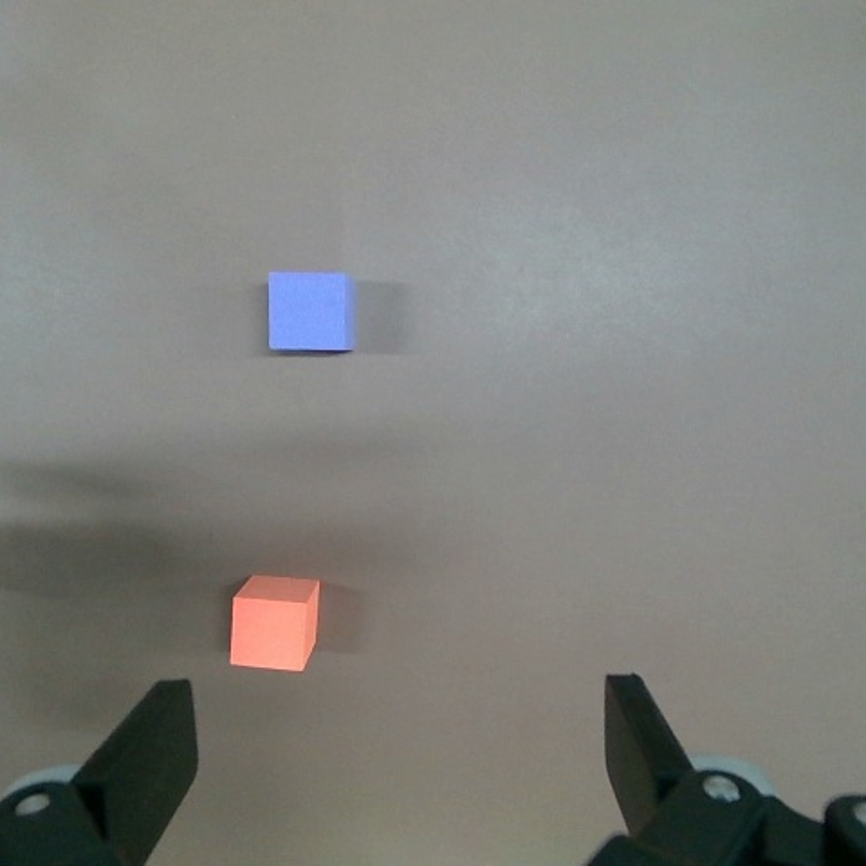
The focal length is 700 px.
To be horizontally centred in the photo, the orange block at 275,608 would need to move right.
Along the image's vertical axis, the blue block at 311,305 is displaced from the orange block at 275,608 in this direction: up.
